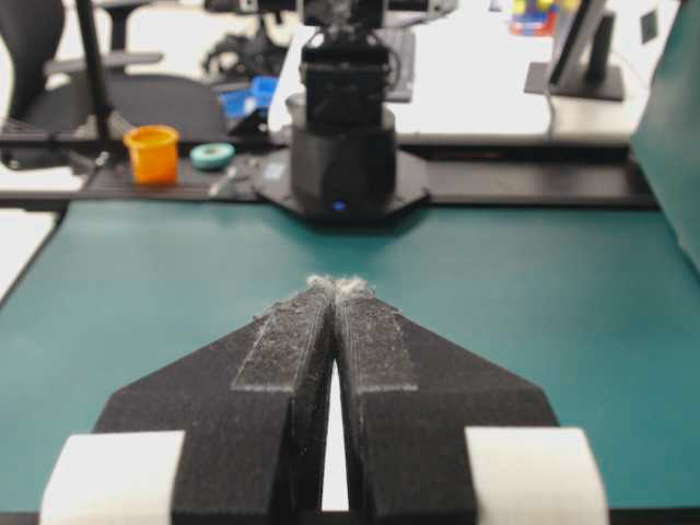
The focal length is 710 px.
Input: How far does the camera sit from the point at (374, 59)?
A) 1166 mm
B) 690 mm
C) 1971 mm
Output: B
Input: How far does the camera sit from the point at (296, 247)?
A) 233 mm
B) 510 mm
C) 756 mm
D) 345 mm
Output: C
Input: How far does the camera sit from the point at (36, 94)?
A) 1518 mm
B) 3324 mm
Output: A
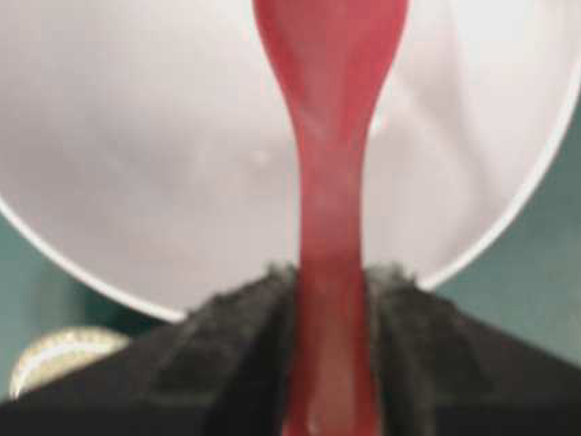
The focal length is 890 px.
Input: How far does the camera sit from the point at (76, 346)?
A) 289 mm
B) 423 mm
Output: A
Input: How far does the camera sit from the point at (78, 283)?
A) 203 mm
B) 309 mm
Output: B
Input: How far does the camera sit from the point at (208, 231)?
A) 77 mm
B) 248 mm
C) 138 mm
D) 445 mm
Output: B
